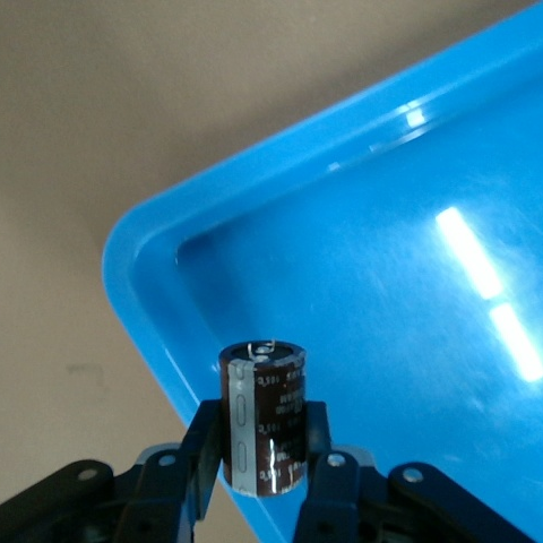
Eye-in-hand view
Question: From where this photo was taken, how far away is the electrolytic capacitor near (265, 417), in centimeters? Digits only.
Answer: 13.8

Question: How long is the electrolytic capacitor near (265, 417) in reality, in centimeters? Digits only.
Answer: 5.0

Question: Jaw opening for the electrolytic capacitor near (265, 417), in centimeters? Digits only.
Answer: 2.8

